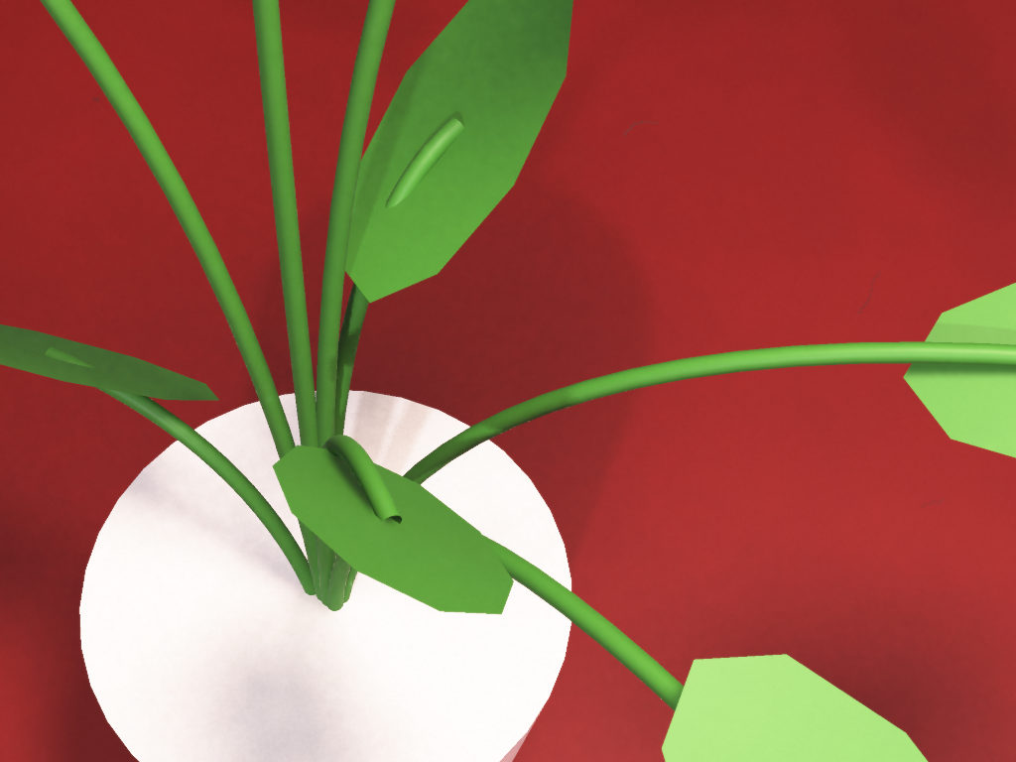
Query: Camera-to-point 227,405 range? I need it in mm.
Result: 598 mm
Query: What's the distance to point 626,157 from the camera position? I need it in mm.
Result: 659 mm
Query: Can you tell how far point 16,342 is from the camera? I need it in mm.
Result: 414 mm
